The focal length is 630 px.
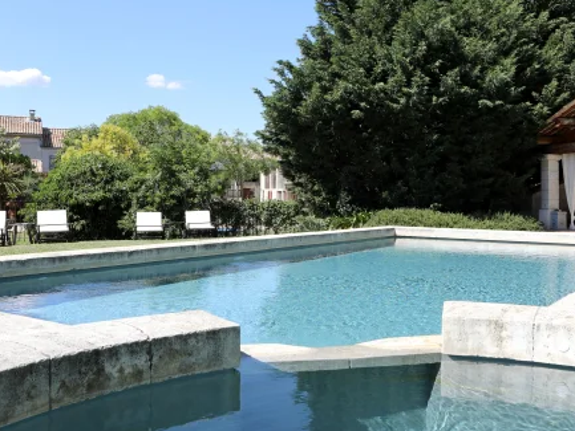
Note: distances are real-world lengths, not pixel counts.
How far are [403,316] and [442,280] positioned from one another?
10.8 feet

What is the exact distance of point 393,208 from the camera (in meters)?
20.8

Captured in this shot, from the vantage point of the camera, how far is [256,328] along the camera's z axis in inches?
310

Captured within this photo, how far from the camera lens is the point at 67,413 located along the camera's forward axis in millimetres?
4327

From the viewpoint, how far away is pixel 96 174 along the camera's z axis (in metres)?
18.1

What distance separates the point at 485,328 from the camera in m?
5.41

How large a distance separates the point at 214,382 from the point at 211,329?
40cm

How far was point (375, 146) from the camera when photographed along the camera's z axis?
2093cm

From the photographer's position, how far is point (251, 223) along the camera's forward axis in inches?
808

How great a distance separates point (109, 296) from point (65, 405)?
18.9ft

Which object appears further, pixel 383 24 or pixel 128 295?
pixel 383 24

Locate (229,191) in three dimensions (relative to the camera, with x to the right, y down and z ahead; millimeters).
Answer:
(-2024, -849, 22390)

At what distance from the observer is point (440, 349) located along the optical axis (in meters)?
5.57

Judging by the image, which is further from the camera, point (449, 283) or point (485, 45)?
point (485, 45)

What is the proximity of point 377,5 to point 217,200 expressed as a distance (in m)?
8.54

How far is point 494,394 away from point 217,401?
2068 mm

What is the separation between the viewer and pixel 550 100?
21105 millimetres

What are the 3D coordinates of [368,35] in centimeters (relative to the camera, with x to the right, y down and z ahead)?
(277, -618, 2127)

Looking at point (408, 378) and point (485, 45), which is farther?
point (485, 45)

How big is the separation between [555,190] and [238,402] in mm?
19614

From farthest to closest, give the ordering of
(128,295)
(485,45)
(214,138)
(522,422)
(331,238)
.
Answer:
(214,138) > (485,45) > (331,238) > (128,295) > (522,422)

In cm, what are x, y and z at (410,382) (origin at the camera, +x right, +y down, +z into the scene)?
(97, 131, 501)

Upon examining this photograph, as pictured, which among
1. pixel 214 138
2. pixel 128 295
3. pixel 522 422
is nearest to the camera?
pixel 522 422
